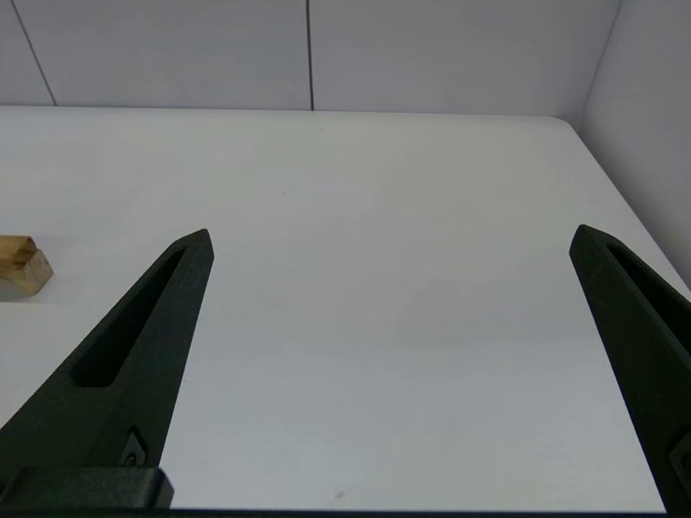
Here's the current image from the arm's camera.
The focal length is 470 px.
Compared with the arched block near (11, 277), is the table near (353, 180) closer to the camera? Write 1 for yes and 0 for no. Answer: 0
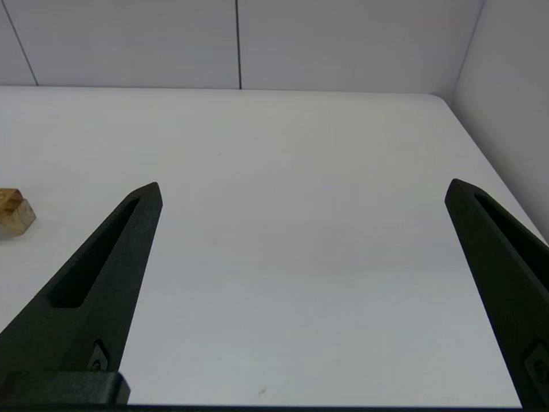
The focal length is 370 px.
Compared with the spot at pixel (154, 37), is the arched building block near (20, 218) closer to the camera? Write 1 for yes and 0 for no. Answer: 1
